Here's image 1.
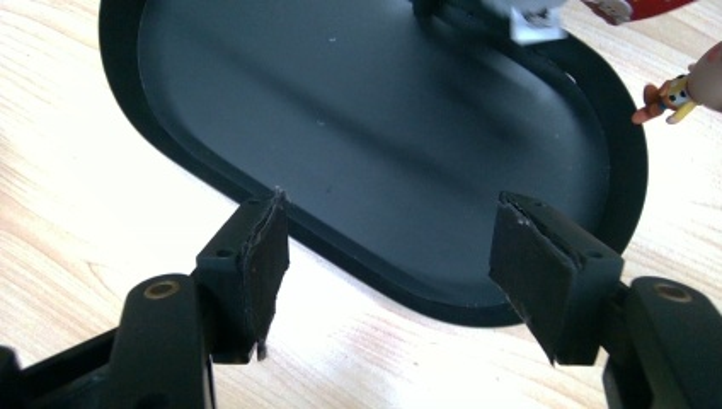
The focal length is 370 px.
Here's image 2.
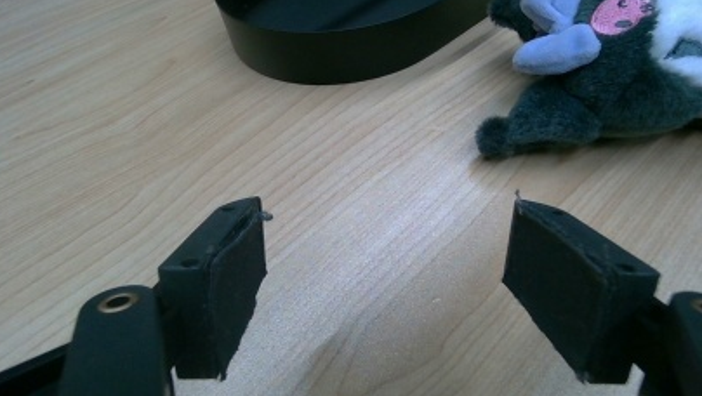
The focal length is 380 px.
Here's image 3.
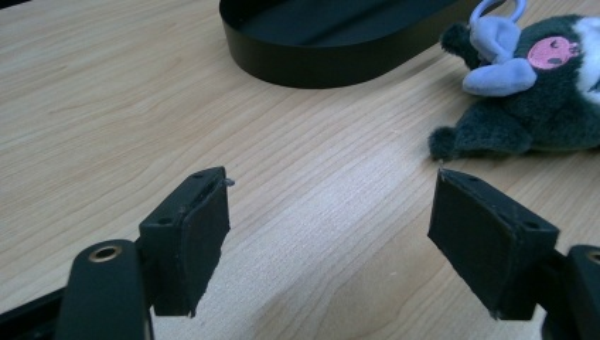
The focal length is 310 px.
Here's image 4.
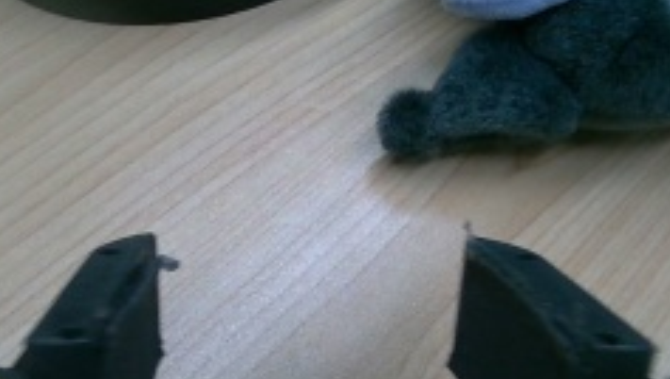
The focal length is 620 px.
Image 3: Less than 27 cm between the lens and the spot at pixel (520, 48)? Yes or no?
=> yes
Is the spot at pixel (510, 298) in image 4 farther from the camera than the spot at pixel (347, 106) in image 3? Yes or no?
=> no
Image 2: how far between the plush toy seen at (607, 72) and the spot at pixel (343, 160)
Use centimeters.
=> roughly 10.7 cm
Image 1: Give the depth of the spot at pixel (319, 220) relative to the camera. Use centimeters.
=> roughly 21.6 cm
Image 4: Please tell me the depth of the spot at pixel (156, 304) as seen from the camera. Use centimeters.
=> roughly 8.9 cm
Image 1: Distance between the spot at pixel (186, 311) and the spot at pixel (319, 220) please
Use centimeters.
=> roughly 15.5 cm
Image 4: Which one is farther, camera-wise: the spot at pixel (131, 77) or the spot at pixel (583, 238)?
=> the spot at pixel (131, 77)
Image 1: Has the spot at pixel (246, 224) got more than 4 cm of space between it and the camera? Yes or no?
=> yes
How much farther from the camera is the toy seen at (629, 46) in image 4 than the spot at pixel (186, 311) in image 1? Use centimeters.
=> 8.0 cm
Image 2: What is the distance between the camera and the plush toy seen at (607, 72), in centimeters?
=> roughly 13.6 cm
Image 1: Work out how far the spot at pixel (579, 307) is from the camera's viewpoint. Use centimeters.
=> roughly 7.0 cm
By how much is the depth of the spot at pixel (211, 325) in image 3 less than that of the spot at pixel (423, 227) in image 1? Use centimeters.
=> 9.1 cm
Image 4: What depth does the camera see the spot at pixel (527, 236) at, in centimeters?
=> roughly 15.0 cm
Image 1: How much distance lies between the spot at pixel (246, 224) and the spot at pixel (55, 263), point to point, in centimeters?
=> roughly 23.0 cm
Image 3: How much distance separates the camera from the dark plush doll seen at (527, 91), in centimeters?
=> roughly 14.1 cm
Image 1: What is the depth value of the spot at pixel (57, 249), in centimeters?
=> roughly 23.4 cm
